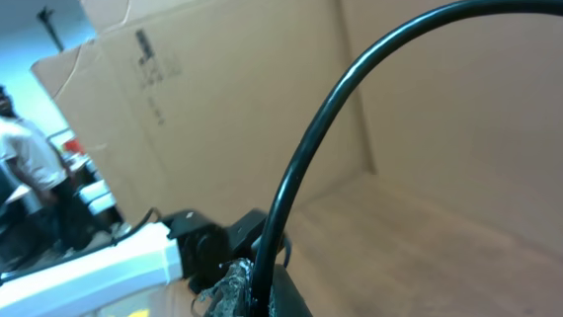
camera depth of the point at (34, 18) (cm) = 304
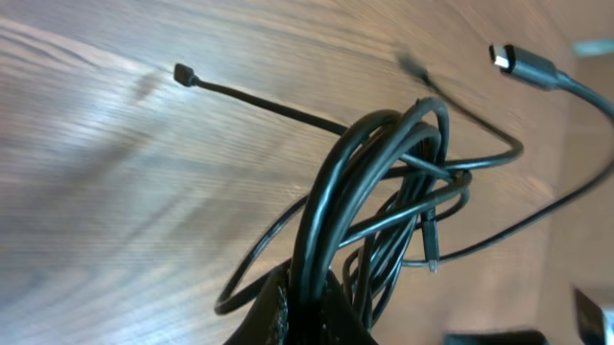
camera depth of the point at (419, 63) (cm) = 44
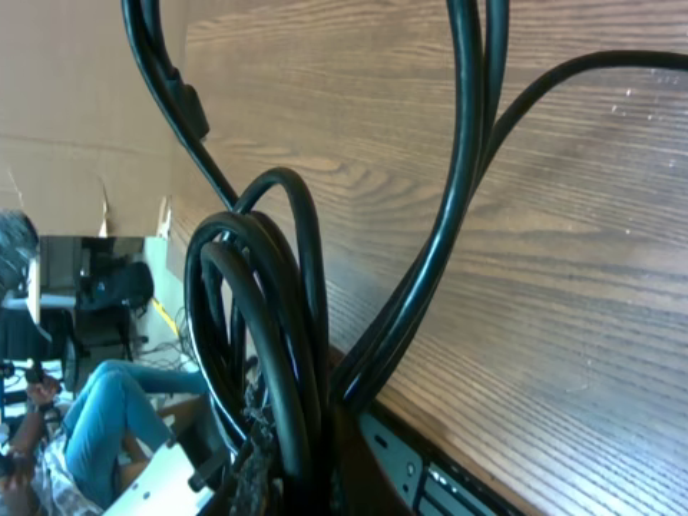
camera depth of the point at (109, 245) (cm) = 354
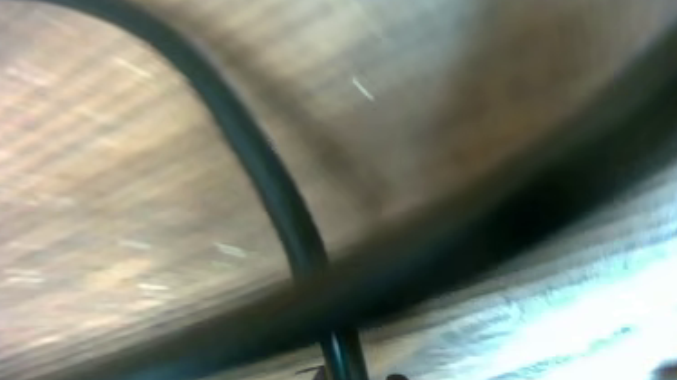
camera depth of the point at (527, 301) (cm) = 10
